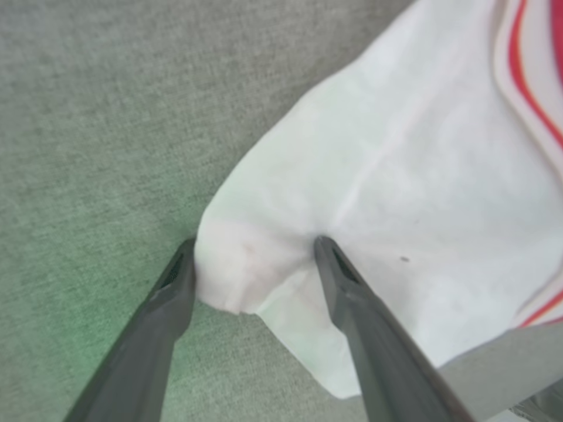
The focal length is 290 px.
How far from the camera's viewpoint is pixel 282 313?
0.353ft

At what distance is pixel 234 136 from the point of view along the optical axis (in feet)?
0.28

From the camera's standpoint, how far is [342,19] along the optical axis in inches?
3.27

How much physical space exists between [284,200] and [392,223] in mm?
42

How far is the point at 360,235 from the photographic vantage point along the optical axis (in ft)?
0.35

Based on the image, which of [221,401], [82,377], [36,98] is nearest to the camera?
[36,98]

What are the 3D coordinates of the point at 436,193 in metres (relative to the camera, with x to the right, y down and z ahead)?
(0.055, -0.006, 0.107)

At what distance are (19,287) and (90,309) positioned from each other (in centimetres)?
2.1

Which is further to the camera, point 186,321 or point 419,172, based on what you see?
point 419,172

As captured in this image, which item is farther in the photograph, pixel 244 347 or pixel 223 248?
pixel 244 347

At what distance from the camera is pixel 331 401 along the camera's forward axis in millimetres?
140

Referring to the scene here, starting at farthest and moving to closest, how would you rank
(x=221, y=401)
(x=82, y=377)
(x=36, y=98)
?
(x=221, y=401) > (x=82, y=377) > (x=36, y=98)

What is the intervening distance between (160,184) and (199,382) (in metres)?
0.08

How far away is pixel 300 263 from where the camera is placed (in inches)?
4.05

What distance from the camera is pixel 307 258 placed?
0.339 ft

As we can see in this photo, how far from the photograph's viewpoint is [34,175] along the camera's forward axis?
7.2 cm

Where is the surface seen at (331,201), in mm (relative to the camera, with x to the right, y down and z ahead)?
(16, -3, 98)

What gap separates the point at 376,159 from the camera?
97mm

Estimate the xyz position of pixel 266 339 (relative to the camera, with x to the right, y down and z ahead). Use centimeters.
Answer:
(-0.6, 5.0, 11.4)

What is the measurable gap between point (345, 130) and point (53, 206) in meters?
0.09

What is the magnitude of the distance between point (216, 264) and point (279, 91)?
0.06 meters
